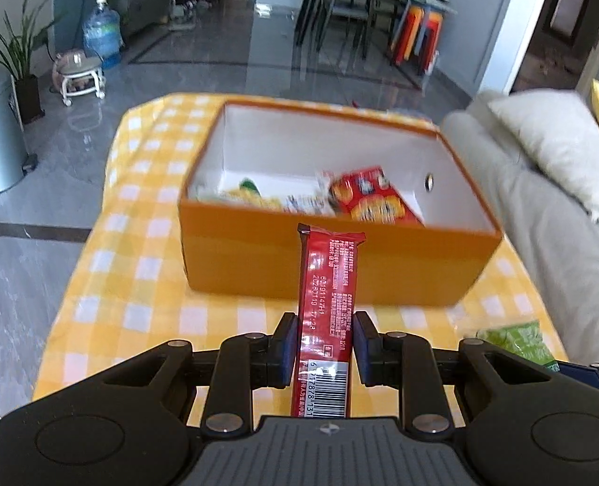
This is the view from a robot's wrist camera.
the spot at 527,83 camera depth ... 2632 mm
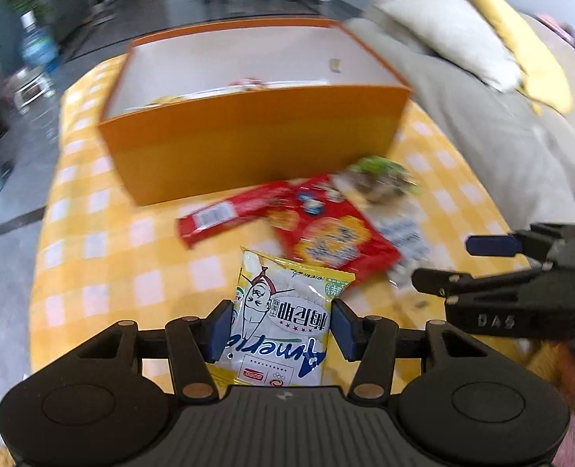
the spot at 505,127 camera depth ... 462 mm
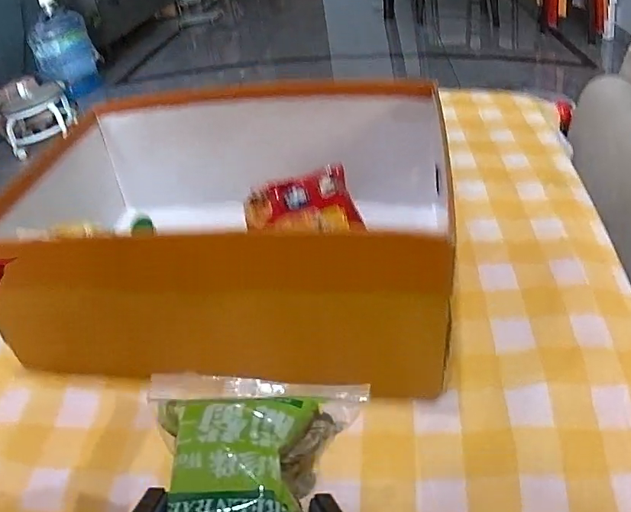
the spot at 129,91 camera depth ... 2293 mm
